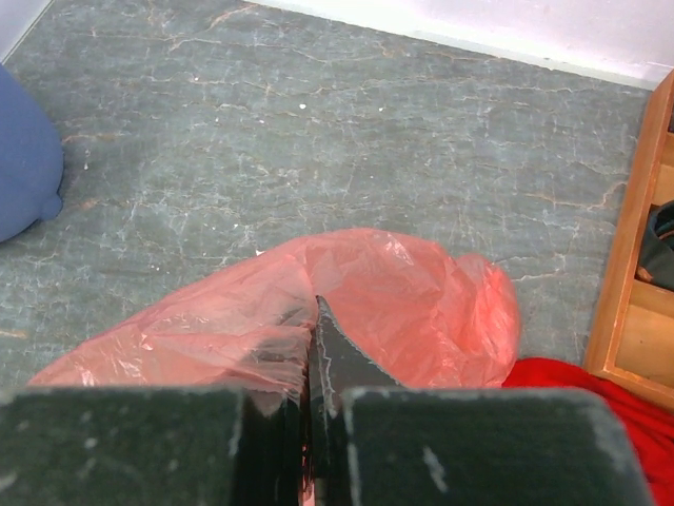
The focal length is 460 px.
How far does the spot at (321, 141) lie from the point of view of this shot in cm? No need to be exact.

approximately 55 cm

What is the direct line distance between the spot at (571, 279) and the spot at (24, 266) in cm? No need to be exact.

approximately 61 cm

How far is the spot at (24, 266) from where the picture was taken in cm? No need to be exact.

approximately 51 cm

